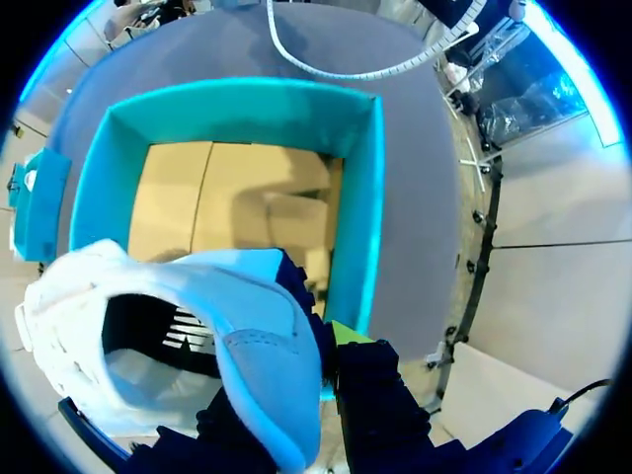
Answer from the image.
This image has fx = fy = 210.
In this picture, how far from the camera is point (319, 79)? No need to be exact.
0.31 m
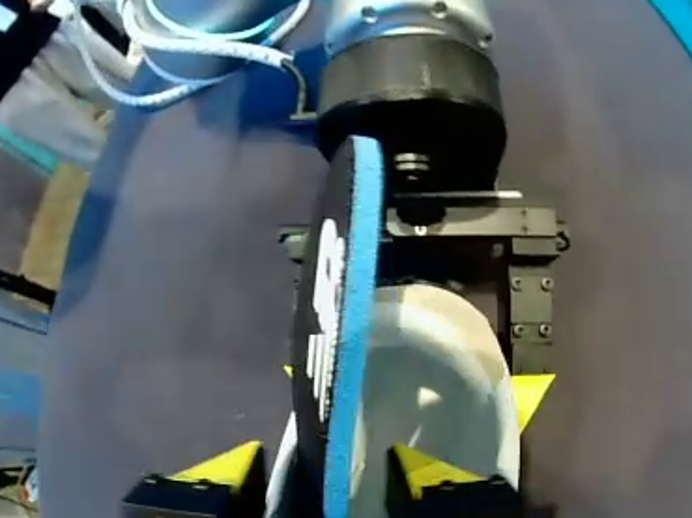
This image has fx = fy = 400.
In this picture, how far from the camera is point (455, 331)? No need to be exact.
0.10 m
